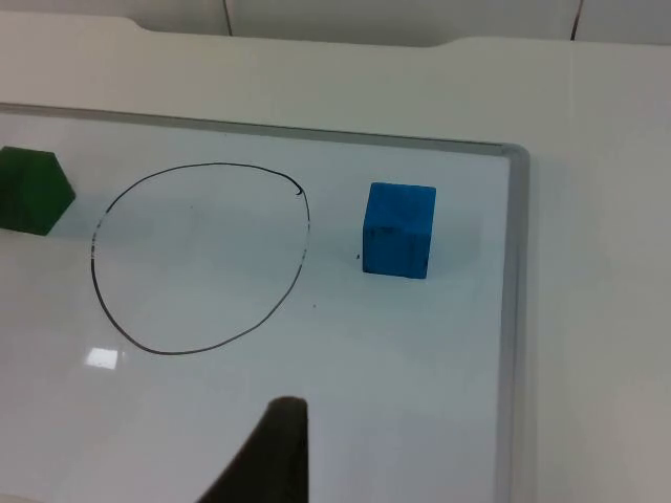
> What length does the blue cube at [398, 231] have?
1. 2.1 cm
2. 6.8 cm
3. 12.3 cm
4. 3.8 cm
2
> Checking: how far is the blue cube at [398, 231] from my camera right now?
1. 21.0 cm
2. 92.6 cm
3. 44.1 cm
3
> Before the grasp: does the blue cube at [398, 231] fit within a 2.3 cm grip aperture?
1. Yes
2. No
2
